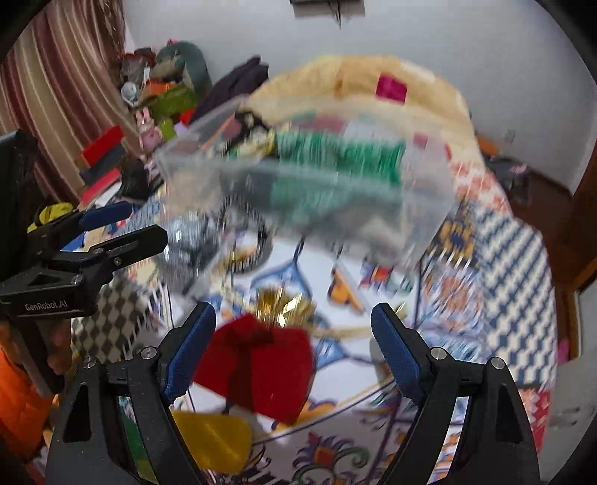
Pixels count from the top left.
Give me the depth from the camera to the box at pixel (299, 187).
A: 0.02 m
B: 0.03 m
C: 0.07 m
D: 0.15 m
D

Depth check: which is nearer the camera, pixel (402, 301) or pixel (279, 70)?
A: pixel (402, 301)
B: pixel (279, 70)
A

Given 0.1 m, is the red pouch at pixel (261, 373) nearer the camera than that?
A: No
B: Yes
A

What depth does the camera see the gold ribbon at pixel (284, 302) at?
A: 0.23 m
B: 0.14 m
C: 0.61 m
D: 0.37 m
B

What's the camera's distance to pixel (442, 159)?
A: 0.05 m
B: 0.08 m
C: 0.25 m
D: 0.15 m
D

